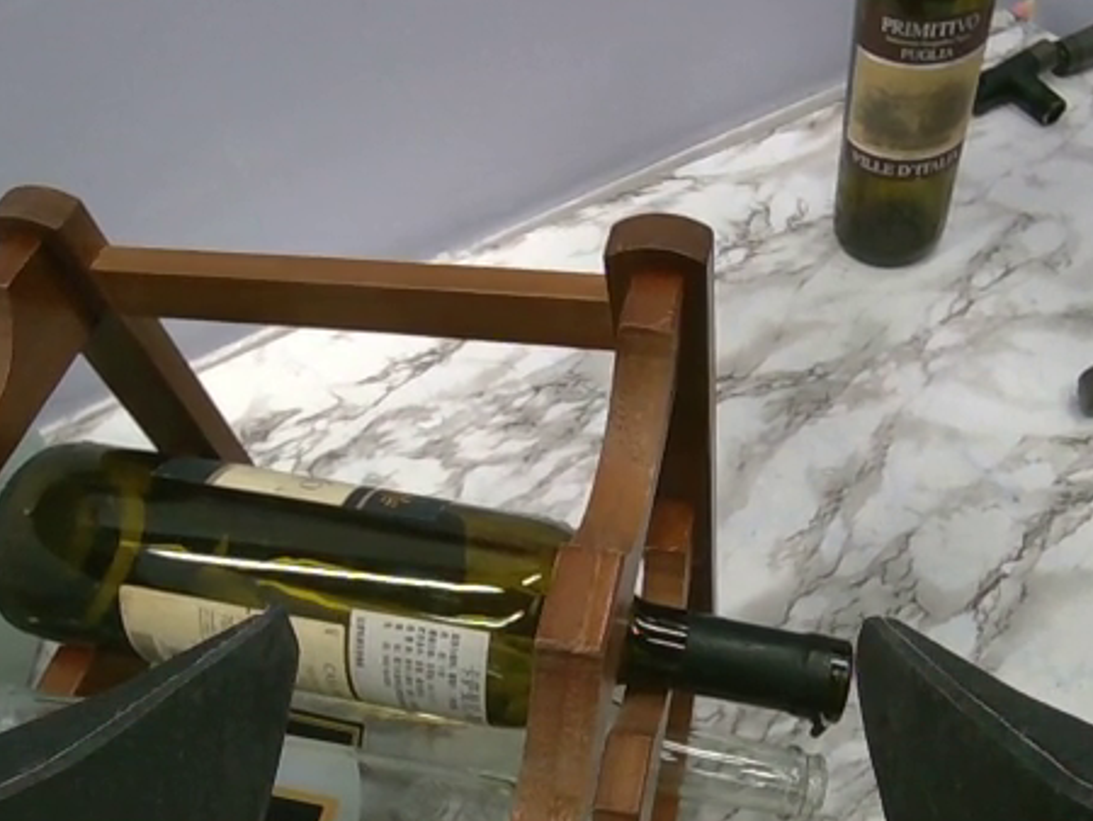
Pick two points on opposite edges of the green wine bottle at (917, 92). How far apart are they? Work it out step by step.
True size ≈ 6.9 cm
Opposite edges: (849, 83), (971, 100)
Size in pixels = √((971 - 849)² + (100 - 83)²) = 123 px
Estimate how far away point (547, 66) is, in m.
0.63
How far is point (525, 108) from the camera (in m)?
0.65
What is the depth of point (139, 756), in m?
0.10
